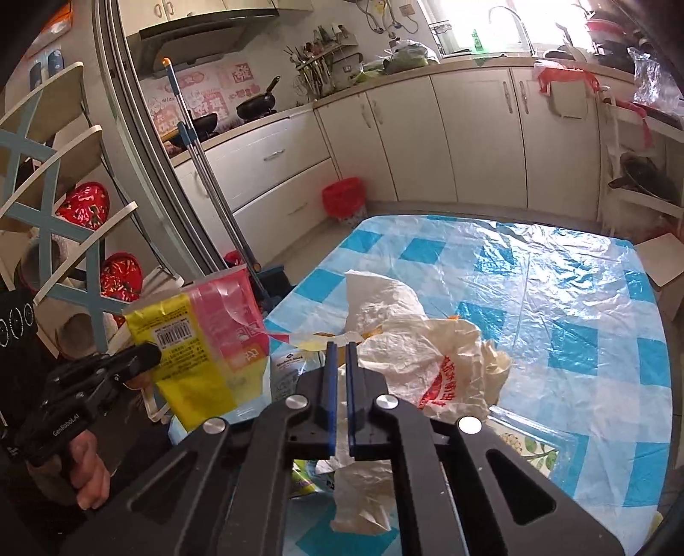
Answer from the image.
Prompt: Is the white plastic bag at (411, 342) nearer than 0.1 m to the camera or not? Return a boolean.
Response: False

Prompt: How far are point (511, 197) and the white plastic bag at (411, 342) from each other? No need to be exact.
Response: ~1.19 m.

Prompt: Check whether the distance from the camera to point (296, 130) is below 0.8 m. Return a boolean.
Response: False

Prompt: how far point (162, 288) from point (501, 358)
No need to be exact.
Response: ~0.51 m.

Prompt: I'd like the distance from the camera to point (231, 322). No need to be exact.
Response: ~0.18 m.

Prompt: does point (520, 360) sit further than 0.09 m away from the lens
Return a boolean.
Response: True

